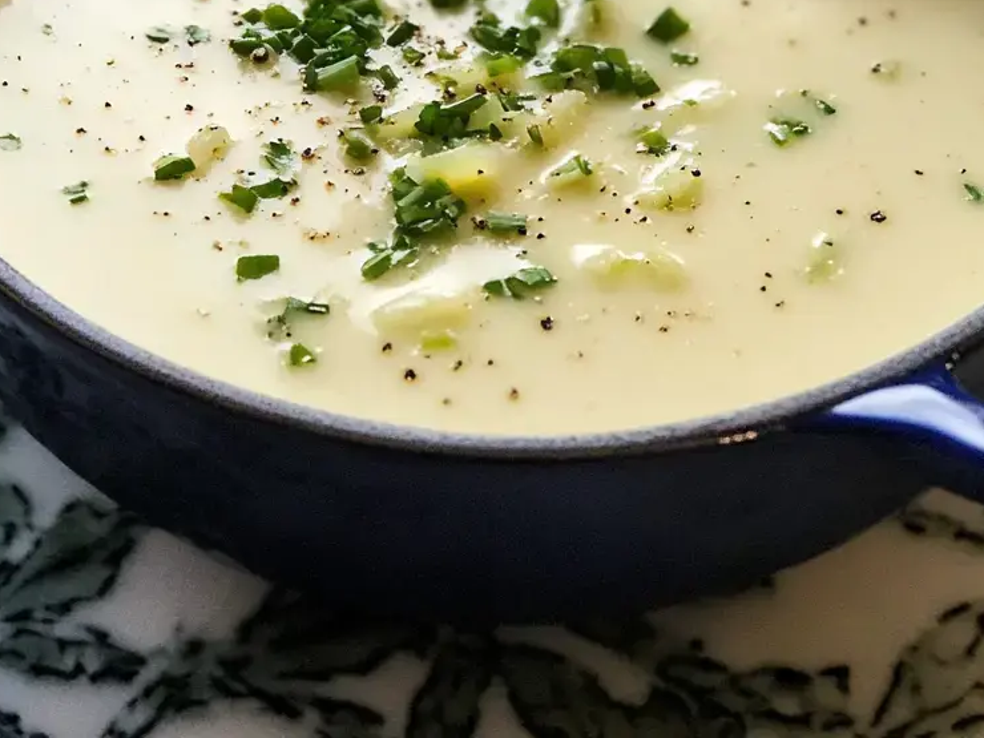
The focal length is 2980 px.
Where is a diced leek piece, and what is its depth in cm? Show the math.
Pixel: (424, 314)
Opposite edges: (374, 323), (476, 303)
Apparent span = √((476 − 374)² + (323 − 303)²) = 104 px
Actual span ≈ 1.1 cm
Distance from the camera = focal length × actual span ÷ apparent span = 2980 × 1.1 ÷ 104 = 31.5 cm
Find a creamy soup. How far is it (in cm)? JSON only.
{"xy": [504, 77], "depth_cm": 34.9}
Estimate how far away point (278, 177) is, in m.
0.336
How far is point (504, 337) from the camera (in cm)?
31.8
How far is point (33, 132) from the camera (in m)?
0.343
